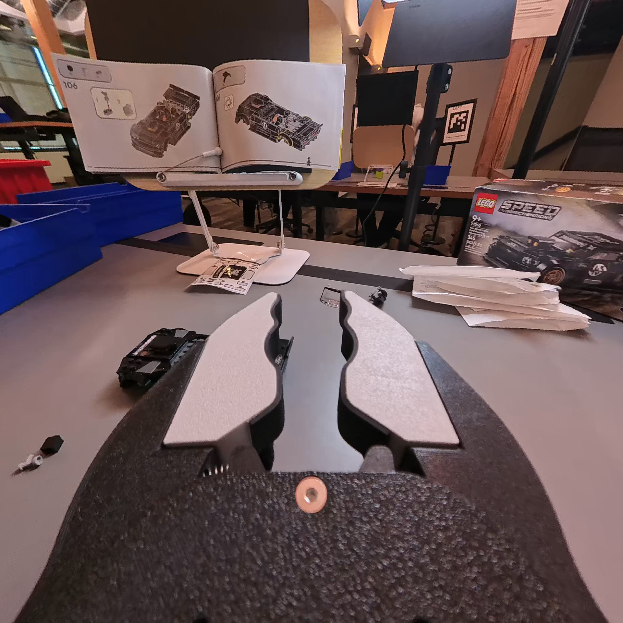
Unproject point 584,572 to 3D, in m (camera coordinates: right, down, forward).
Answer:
(0.150, 0.144, 0.144)

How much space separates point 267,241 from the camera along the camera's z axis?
2.100 ft

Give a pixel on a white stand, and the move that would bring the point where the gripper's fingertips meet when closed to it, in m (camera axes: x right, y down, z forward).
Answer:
[286,266], offset (-0.047, -0.077, 0.351)

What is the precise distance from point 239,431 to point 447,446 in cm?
5.0

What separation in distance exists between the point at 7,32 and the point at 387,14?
5868 mm

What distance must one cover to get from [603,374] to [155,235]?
2.806ft

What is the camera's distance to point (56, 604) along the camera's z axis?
40 millimetres

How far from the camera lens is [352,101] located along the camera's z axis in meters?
3.457

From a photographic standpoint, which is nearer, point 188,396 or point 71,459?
point 188,396

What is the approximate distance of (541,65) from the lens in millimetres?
3414

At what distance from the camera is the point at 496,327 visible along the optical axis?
336mm

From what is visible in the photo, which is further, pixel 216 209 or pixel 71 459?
pixel 216 209

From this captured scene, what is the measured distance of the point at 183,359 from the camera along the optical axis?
0.282ft

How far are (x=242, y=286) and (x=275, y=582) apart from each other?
0.403 meters

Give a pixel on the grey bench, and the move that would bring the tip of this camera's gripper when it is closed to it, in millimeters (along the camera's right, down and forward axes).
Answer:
(505, 387), offset (188, 82, 109)

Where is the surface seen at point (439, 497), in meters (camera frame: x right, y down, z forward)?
(0.024, 0.035, 0.049)

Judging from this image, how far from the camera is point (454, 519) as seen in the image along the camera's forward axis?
0.152ft

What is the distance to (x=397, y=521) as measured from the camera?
0.151 feet
